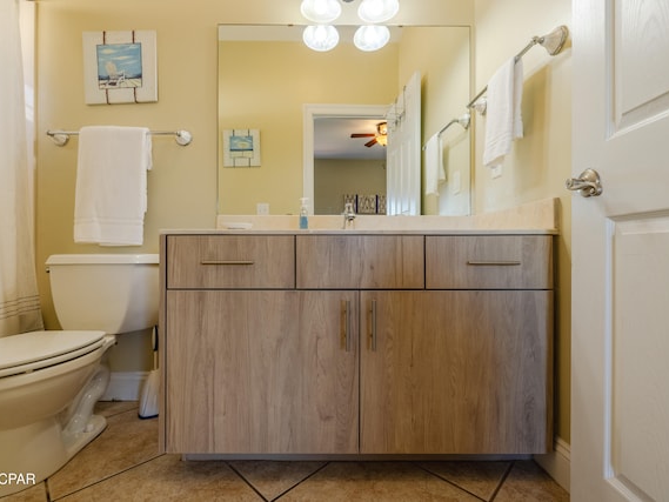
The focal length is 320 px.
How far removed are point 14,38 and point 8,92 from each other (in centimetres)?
25

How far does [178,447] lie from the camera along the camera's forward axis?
0.99 meters

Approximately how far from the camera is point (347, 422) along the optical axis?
1001mm

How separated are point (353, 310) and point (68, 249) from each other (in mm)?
1503

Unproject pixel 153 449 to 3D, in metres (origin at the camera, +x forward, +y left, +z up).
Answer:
(1.19, 0.67, -0.74)

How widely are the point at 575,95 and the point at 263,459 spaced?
4.70ft

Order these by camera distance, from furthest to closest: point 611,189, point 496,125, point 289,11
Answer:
1. point 289,11
2. point 496,125
3. point 611,189

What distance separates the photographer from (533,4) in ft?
3.76

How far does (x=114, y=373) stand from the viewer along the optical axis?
159 cm

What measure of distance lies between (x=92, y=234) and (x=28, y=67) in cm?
91

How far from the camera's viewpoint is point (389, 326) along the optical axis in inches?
39.7

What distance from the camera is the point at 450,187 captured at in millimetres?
1577

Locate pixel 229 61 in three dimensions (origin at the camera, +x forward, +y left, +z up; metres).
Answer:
(1.55, 0.51, 0.92)

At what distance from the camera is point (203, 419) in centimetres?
99

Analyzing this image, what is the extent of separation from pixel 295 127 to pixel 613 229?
1.27m

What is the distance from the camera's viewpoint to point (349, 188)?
1554 mm

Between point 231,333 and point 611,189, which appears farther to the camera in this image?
point 231,333

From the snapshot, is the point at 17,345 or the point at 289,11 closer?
the point at 17,345

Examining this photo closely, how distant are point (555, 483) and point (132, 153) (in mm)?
2056

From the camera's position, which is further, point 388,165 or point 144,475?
point 388,165

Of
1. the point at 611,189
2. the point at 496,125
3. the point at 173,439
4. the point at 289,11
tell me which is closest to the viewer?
the point at 611,189

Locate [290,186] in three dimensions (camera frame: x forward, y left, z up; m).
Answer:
(1.55, 0.21, 0.31)

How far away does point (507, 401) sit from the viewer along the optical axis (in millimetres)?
1015
